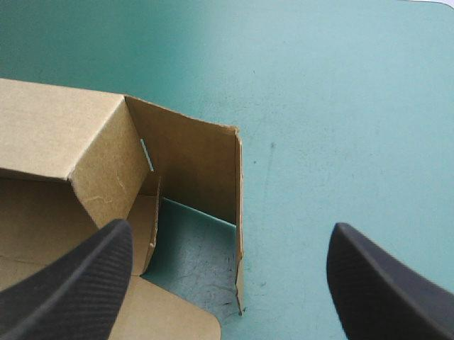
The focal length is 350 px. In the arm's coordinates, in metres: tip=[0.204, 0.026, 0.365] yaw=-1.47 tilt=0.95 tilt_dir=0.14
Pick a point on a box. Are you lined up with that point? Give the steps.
Box: at (90, 159)
Where the gripper would land if lowered straight down: (237, 339)
Error right in the image ≈ -0.117 m
Error up in the image ≈ 0.111 m
Image right, in the arm's axes = (cos(yaw), sin(yaw)) = (cos(-1.47), sin(-1.47)) = (0.101, -0.995)
Image up, in the arm's axes = (-sin(yaw), cos(yaw)) = (0.995, 0.101)
Move = error right · image right + error up · image up = -0.117 · (0.101, -0.995) + 0.111 · (0.995, 0.101) = (0.099, 0.128) m
Target = tip + move = (0.204, 0.026) + (0.099, 0.128) = (0.303, 0.154) m
Distance to move = √(0.099² + 0.128²) = 0.162 m
Lined up (within 0.02 m)? 0.162 ≥ 0.02, so no
